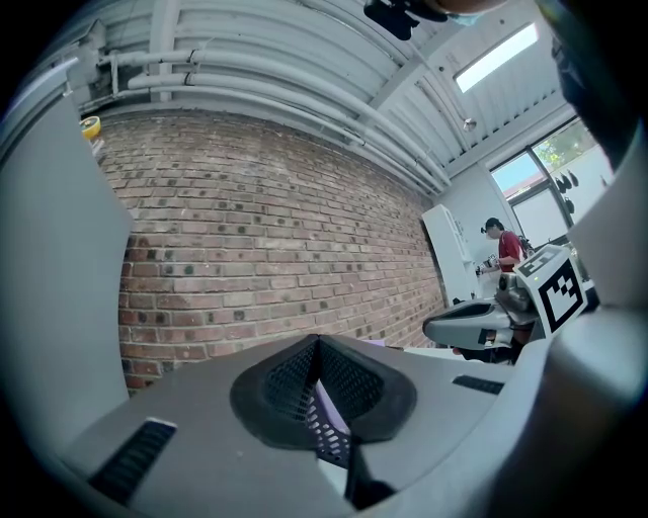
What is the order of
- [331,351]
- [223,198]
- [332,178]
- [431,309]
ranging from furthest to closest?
1. [431,309]
2. [332,178]
3. [223,198]
4. [331,351]

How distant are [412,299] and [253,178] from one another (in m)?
1.38

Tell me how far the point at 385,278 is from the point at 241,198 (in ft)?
3.20

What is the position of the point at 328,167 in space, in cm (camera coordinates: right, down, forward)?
(4.9, -71.4, 109.1)

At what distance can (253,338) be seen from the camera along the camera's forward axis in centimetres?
50.3

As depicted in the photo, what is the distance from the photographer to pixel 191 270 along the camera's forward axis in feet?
1.53

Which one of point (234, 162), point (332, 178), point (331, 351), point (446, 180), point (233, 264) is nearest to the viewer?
point (331, 351)

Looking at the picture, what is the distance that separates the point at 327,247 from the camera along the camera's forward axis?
0.82m

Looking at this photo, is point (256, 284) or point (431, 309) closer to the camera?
point (256, 284)

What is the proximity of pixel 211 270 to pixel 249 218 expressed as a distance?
28.7 cm

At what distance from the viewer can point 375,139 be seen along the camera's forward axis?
1250 millimetres

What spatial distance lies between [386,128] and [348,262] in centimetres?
143.9

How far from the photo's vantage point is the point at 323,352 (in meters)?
0.09

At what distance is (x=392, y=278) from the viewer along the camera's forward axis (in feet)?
3.37

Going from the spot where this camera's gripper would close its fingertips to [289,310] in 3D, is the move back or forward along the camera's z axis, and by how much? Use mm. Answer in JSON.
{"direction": "forward", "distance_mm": 499}

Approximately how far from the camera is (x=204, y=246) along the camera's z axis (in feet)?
1.69

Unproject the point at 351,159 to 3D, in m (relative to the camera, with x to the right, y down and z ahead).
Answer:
(0.297, -0.994, 1.357)

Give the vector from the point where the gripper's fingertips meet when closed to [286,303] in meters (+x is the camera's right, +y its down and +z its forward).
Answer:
(-0.159, 0.135, 0.504)

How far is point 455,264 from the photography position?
1331 mm

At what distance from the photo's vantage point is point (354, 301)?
79.4 cm

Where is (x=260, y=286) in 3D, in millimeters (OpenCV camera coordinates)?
(-247, 115, 582)

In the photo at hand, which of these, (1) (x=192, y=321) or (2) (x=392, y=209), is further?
(2) (x=392, y=209)

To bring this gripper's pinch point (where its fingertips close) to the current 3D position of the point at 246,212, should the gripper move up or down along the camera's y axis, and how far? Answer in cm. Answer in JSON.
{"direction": "up", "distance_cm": 26.4}

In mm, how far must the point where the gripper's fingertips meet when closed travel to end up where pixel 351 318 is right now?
705

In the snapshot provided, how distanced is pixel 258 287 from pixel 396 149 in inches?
74.82

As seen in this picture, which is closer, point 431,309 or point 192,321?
point 192,321

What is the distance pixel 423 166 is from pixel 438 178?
59.9cm
